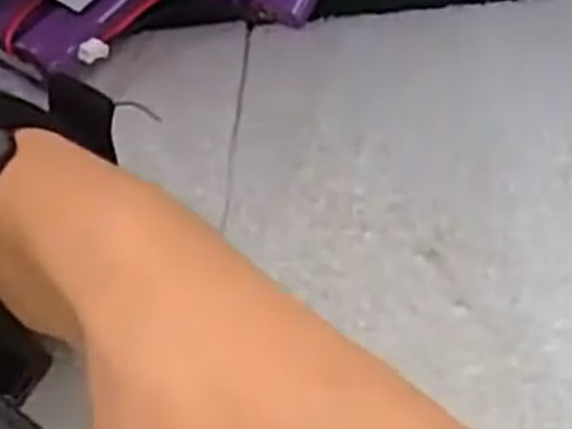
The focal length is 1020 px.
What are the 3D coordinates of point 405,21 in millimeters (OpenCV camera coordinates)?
(35, -57, 296)

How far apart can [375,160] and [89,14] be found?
9.7 centimetres

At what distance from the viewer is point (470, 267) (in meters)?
0.258

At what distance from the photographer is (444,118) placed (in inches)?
10.94

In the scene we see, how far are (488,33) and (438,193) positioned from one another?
0.055 m

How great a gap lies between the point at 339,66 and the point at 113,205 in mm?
107

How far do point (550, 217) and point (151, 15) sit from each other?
132 millimetres

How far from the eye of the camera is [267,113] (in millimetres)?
289

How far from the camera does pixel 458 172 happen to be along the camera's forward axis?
0.881 ft

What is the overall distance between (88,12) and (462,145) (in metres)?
0.116

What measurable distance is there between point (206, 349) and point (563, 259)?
110mm

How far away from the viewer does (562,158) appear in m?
0.266

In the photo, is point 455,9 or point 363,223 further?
point 455,9

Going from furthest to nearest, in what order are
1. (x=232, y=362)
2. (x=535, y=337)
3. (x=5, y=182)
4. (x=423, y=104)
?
1. (x=423, y=104)
2. (x=535, y=337)
3. (x=5, y=182)
4. (x=232, y=362)

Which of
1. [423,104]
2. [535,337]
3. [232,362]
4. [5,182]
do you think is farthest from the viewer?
[423,104]

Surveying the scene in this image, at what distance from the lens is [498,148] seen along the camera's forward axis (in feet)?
0.887

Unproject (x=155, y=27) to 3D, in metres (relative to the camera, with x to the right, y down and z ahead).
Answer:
(-0.040, -0.057, 0.308)

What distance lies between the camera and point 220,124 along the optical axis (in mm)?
289

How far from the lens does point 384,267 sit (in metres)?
0.262

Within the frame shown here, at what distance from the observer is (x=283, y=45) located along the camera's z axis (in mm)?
301

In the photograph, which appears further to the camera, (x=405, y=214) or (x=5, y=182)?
(x=405, y=214)

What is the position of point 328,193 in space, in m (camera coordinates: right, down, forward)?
(0.011, -0.006, 0.273)

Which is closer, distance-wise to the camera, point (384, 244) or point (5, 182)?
point (5, 182)
